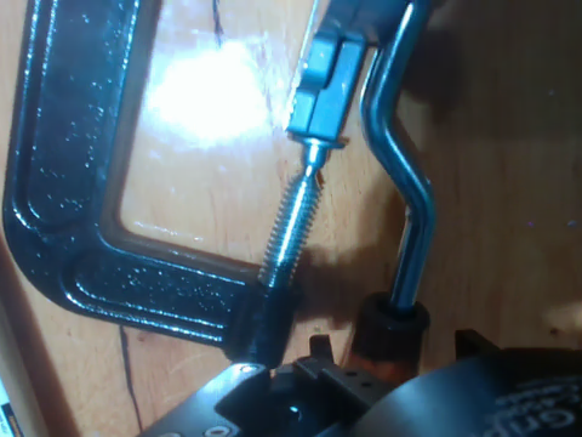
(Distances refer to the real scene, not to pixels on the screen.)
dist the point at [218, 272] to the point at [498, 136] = 0.137 meters
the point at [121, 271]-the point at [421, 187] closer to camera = The point at [421, 187]
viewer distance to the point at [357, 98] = 0.233 meters
